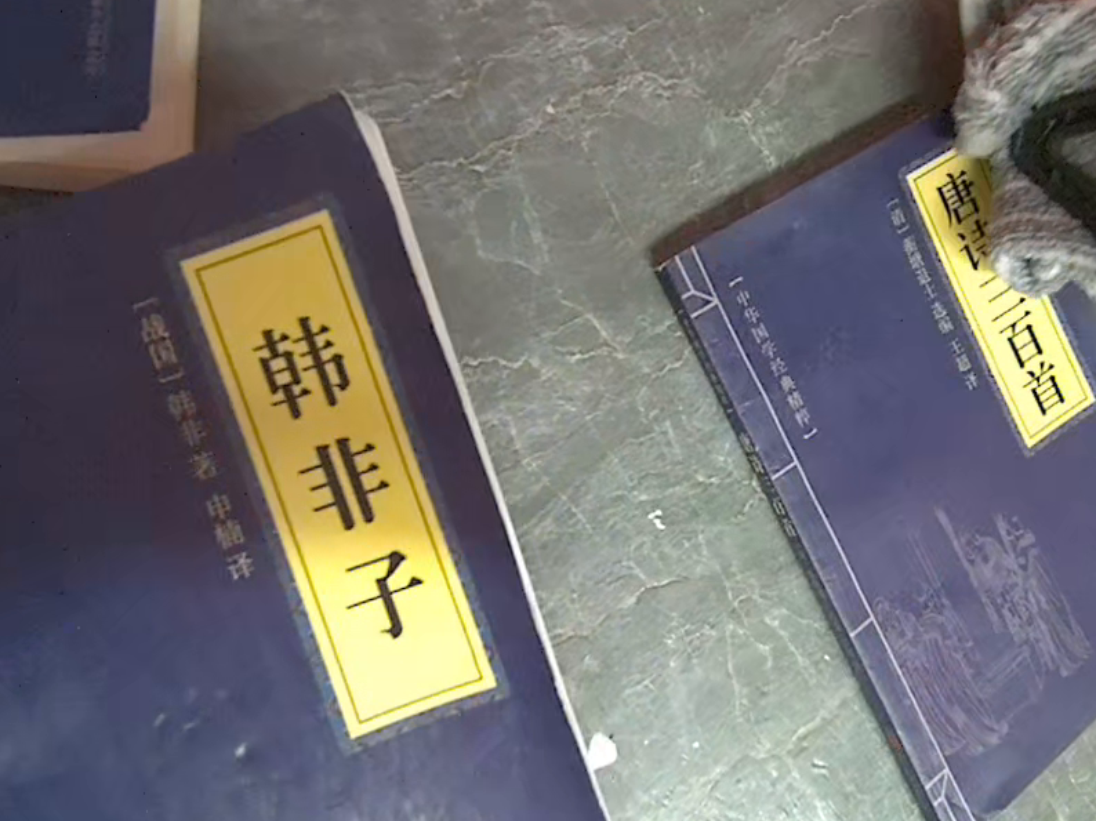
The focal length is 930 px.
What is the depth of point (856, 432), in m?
0.276
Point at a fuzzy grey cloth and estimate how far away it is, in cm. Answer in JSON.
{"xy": [1063, 31], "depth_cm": 28.2}
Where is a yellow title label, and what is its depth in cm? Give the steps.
Location: (272, 289)
Endpoints: (254, 235), (424, 712)
Apparent size = √((424 − 254)² + (712 − 235)²) = 506 px
True size ≈ 8.9 cm
Depth = focal length × true size / apparent size = 930 × 8.9 / 506 = 16.4 cm
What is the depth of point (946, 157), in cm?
30.2
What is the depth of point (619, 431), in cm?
25.8
